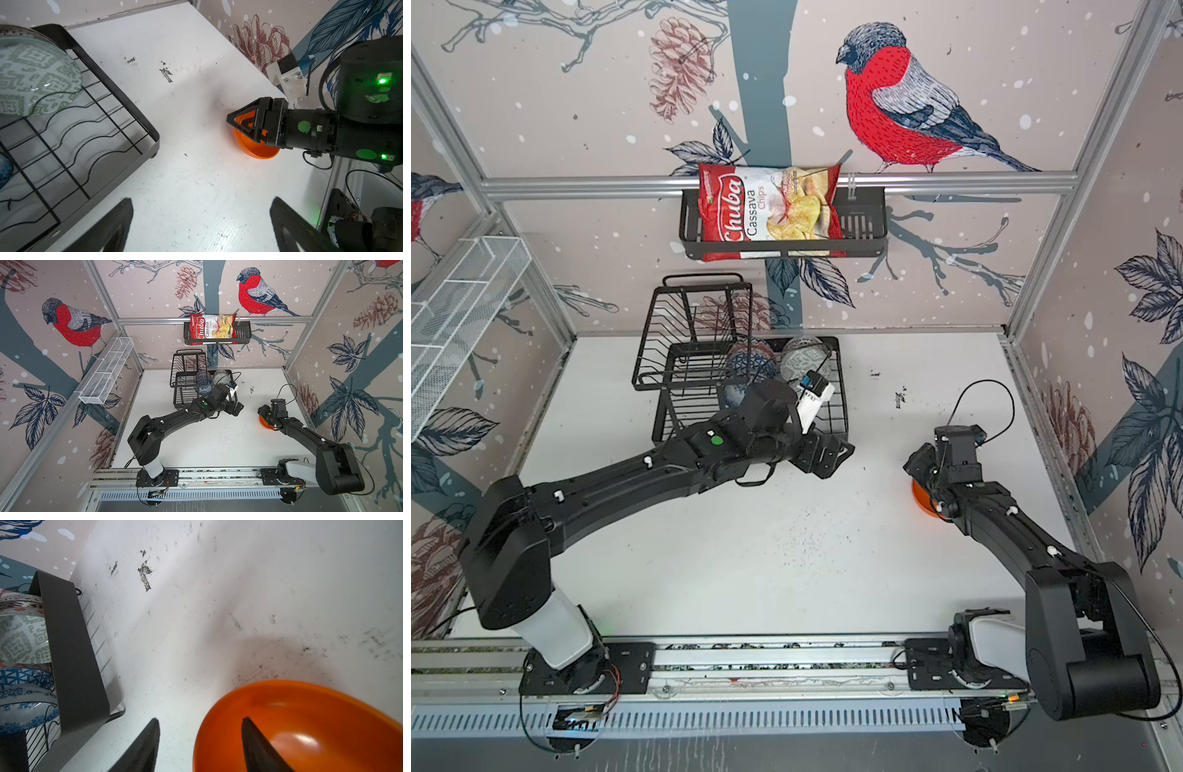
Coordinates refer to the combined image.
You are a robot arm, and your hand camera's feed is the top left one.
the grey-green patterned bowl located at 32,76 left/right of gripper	Left.
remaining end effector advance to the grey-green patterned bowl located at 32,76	7.5 in.
